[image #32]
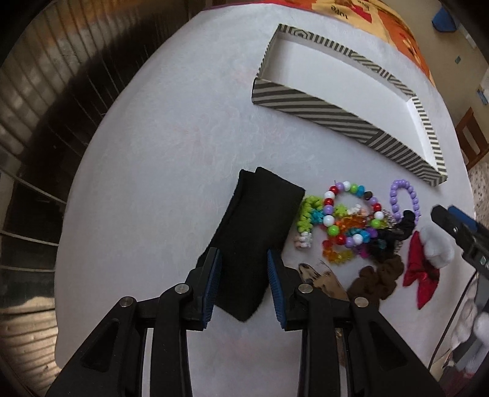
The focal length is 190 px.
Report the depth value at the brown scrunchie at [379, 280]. 12.6 cm
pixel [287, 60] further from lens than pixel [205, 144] Yes
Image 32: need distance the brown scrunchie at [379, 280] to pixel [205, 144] 20.4 cm
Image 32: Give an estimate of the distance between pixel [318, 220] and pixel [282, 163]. 6.2 cm
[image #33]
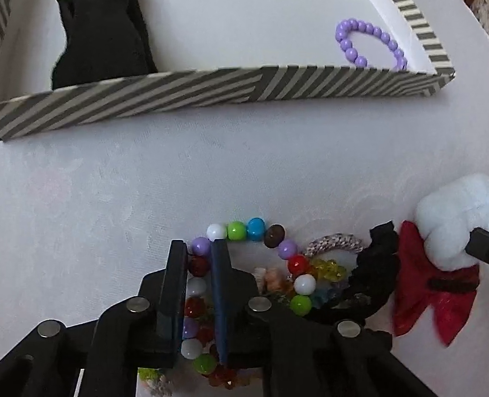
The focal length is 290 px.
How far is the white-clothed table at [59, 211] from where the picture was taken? 11.9 cm
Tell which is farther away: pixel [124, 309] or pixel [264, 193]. Pixel [264, 193]
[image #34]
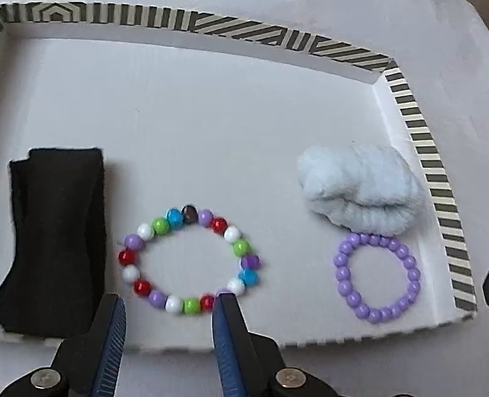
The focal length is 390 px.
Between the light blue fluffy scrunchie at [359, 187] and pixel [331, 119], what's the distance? 8.7 cm
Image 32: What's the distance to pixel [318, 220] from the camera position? 14.8 cm
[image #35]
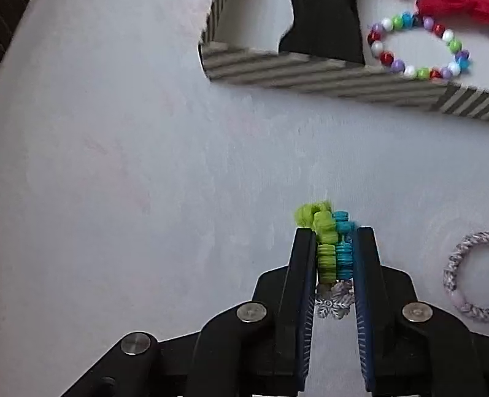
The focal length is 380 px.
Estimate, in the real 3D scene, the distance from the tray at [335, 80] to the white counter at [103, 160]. 14.7 cm
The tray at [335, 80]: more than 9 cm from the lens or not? Yes
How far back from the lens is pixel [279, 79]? 21.4 cm
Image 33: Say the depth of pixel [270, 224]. 14.6 cm
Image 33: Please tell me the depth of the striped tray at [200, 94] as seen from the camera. 13.3 cm
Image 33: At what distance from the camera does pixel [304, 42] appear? 17.9 cm
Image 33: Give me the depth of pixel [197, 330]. 10.9 cm
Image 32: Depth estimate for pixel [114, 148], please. 15.7 cm
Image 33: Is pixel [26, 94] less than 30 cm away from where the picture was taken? Yes
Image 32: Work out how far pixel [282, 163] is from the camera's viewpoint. 16.9 cm
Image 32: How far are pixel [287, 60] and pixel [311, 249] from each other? 27.1 cm
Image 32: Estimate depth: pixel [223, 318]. 12.9 cm
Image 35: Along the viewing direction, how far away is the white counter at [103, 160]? 21.9 cm
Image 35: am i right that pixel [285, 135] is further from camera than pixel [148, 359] Yes
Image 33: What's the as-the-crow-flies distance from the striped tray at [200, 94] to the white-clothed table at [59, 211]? 9.1 cm
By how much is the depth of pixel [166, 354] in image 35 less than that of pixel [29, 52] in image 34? 15.9 cm
